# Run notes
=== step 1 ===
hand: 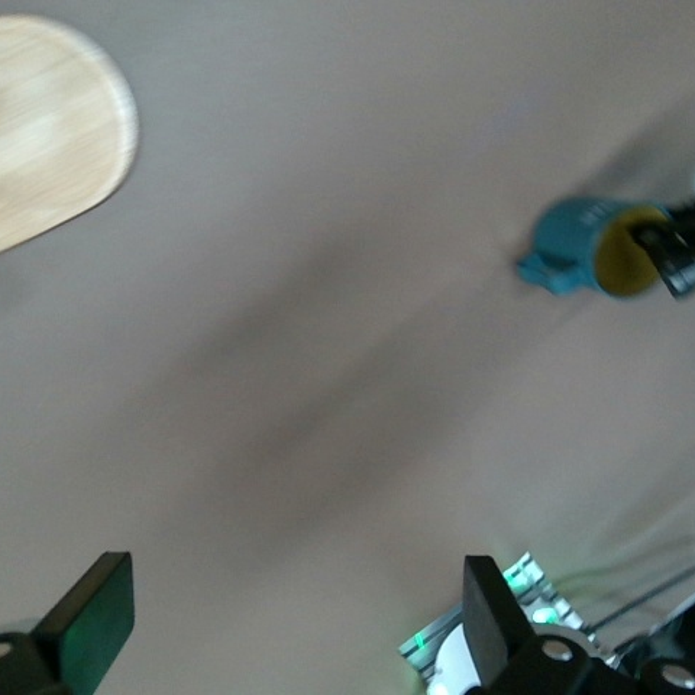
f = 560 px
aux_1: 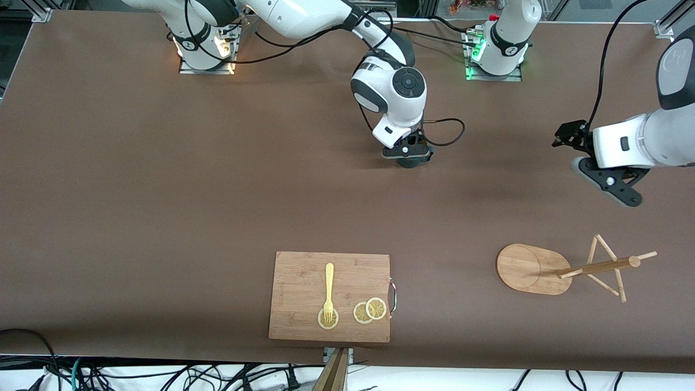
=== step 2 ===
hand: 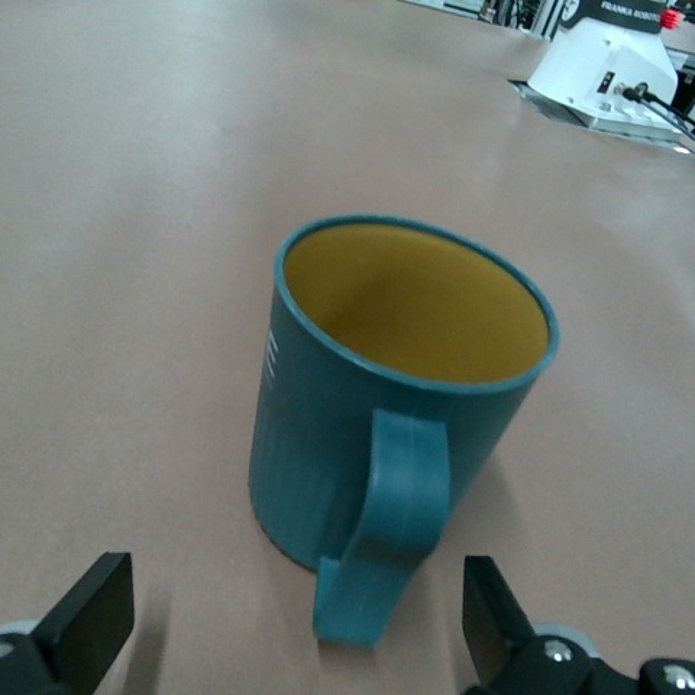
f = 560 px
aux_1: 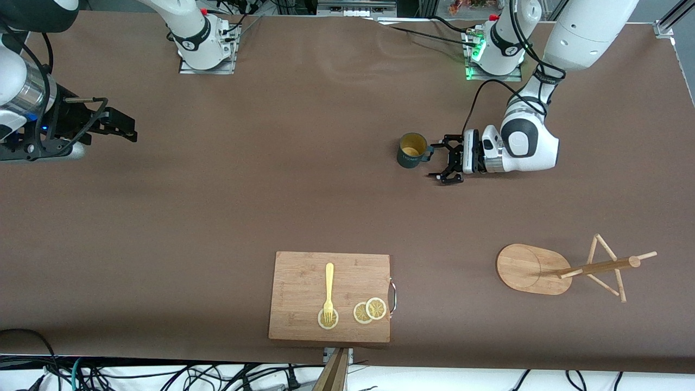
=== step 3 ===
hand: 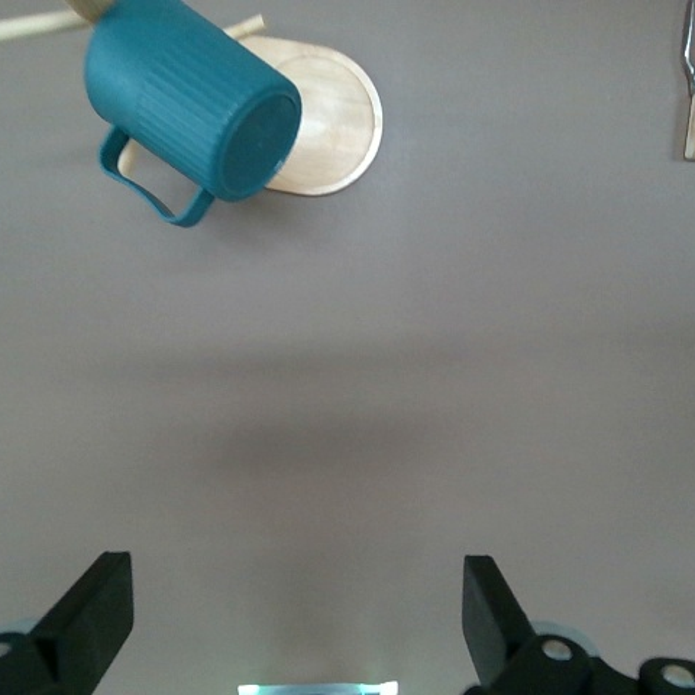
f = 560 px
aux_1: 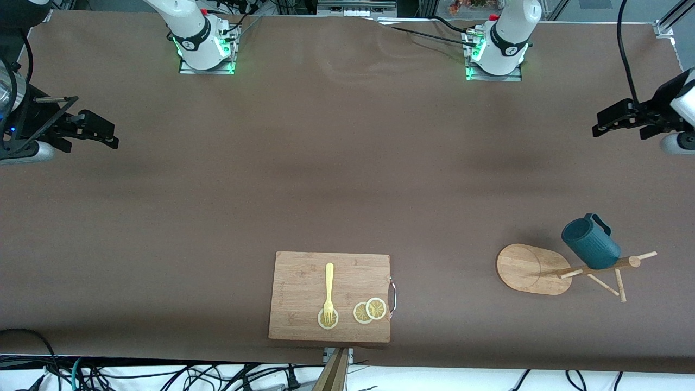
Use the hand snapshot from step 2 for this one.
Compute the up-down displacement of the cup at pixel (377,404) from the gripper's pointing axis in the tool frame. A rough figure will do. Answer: Looks like 2 inches up.
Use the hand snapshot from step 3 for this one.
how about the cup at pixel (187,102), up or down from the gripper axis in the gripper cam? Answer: Go up to aim at the cup at pixel (187,102).
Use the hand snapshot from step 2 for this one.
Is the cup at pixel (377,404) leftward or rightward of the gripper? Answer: Right.
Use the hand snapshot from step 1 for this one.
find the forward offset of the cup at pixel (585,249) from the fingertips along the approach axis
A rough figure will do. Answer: Close to 12 inches.
